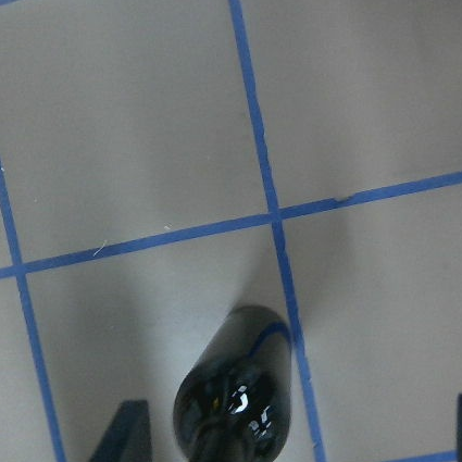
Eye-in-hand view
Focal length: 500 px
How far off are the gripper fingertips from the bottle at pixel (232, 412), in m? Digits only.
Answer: 0.132
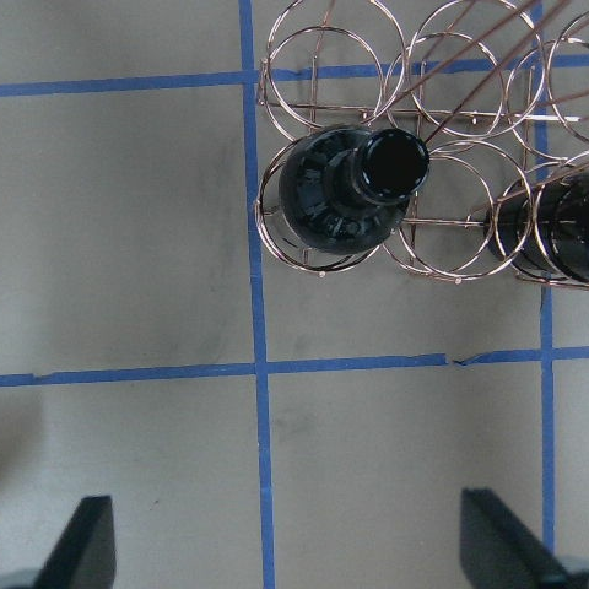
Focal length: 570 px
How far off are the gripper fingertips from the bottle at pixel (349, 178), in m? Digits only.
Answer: 0.141
